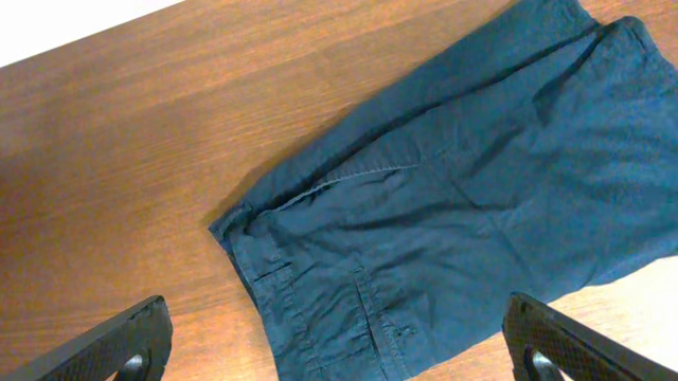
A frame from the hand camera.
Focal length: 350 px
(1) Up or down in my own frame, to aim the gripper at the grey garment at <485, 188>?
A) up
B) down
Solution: B
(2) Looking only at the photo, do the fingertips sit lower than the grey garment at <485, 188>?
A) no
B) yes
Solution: B
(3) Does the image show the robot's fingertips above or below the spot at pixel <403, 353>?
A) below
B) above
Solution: B
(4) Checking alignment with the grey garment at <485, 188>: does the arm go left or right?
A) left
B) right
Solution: B
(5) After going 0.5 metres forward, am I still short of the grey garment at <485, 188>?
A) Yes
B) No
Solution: B
